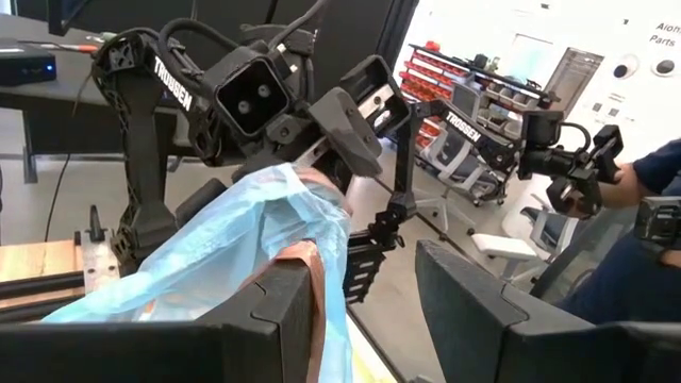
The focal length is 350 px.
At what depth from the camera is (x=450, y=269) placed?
0.269ft

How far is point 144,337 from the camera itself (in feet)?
0.11

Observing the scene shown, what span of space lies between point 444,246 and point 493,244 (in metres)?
1.53

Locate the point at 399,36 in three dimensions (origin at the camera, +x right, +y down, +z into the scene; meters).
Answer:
(0.102, -0.287, 0.623)

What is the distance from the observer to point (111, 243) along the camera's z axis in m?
0.62

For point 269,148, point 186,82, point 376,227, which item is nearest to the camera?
point 269,148

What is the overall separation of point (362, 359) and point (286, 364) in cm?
64.9

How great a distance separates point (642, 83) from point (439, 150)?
4.574 feet

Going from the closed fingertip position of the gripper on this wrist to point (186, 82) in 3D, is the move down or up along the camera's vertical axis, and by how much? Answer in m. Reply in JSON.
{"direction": "up", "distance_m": 0.144}

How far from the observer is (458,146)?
2.68 metres

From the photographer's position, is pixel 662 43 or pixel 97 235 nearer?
pixel 97 235

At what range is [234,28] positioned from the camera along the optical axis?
225.1 centimetres

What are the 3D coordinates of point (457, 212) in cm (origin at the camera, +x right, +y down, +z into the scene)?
(102.3, 15.6, 311.0)

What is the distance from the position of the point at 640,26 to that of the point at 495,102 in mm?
1182

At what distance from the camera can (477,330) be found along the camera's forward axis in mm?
70

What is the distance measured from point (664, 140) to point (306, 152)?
2.92 metres

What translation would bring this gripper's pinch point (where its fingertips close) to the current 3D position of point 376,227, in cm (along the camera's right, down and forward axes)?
(8.2, 7.2, 87.3)

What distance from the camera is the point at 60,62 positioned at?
0.79 meters

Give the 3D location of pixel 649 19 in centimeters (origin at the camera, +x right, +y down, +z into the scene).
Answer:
(204.4, -117.1, 228.7)

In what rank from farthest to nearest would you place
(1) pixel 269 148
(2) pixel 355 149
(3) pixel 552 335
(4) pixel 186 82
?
(4) pixel 186 82 → (1) pixel 269 148 → (2) pixel 355 149 → (3) pixel 552 335

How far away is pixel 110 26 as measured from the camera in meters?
1.92

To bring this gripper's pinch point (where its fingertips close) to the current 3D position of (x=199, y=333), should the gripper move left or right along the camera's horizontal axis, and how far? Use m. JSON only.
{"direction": "left", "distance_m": 0.025}

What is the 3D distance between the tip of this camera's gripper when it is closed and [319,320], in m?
0.03

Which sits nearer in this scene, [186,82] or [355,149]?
[355,149]

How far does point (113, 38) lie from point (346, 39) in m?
2.49

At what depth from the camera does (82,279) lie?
588 millimetres

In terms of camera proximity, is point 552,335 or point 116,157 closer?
point 552,335
